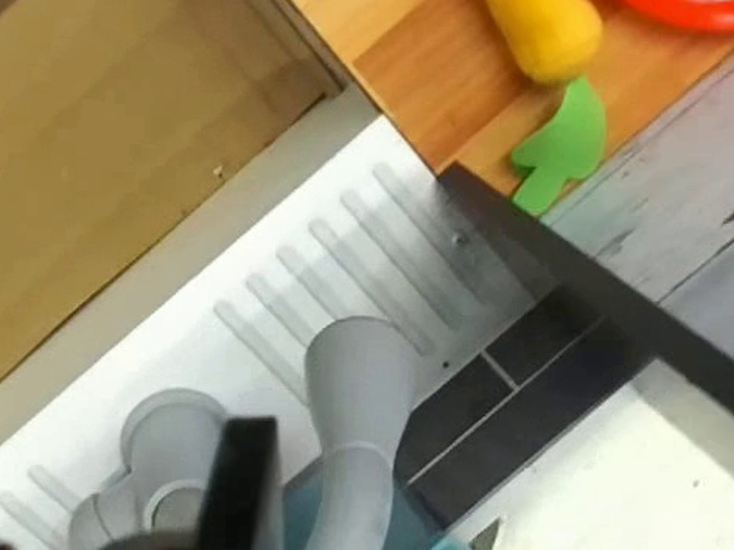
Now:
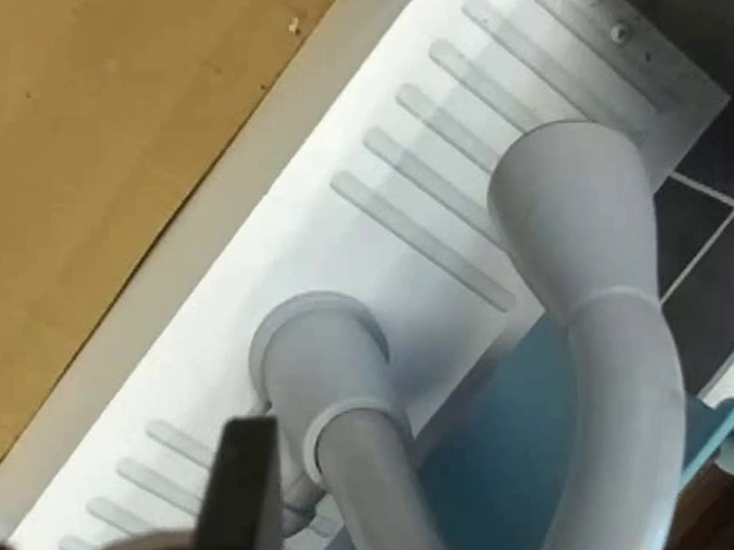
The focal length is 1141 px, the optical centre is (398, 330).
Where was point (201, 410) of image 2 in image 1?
[76, 465]
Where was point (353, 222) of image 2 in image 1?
[227, 342]
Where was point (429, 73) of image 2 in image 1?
[306, 241]
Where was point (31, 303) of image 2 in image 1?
out of view
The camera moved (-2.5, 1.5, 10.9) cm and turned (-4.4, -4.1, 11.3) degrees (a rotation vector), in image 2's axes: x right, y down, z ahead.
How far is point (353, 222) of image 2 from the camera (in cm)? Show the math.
In image 1: (227, 342)
Lens distortion: small
Corrected for the turn = (227, 342) rotated by (4.4, 4.1, -11.3) degrees = (306, 280)
Parallax in y = 280 - 222 = 58 px
Pixels from centre = 280 - 330 = -50 px
Depth = (focal length × move down - pixels from centre × move ahead) / parallax = (1141 × 1.5 - (-50) × 10.9) / 58 = (1711.5 - (-545)) / 58 = 2256.5 / 58 = 38.9 cm
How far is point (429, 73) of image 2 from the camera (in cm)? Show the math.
In image 1: (306, 241)
Lens distortion: small
Corrected for the turn = (306, 241) rotated by (4.4, 4.1, -11.3) degrees = (363, 165)
Parallax in y = 165 - 73 = 92 px
Pixels from centre = 165 - 330 = -165 px
Depth = (focal length × move down - pixels from centre × move ahead) / parallax = (1141 × 1.5 - (-165) × 10.9) / 92 = (1711.5 - (-1798.5)) / 92 = 3510 / 92 = 38.2 cm
